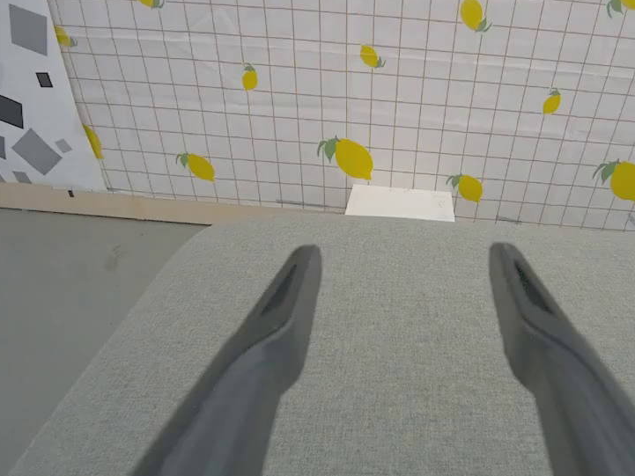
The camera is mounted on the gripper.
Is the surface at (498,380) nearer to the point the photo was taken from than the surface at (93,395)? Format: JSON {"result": true}
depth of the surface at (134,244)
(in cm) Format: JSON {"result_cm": 98.2}
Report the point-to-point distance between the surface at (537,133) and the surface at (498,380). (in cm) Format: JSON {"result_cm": 66.0}
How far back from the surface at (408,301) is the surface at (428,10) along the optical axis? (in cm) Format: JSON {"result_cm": 38.1}
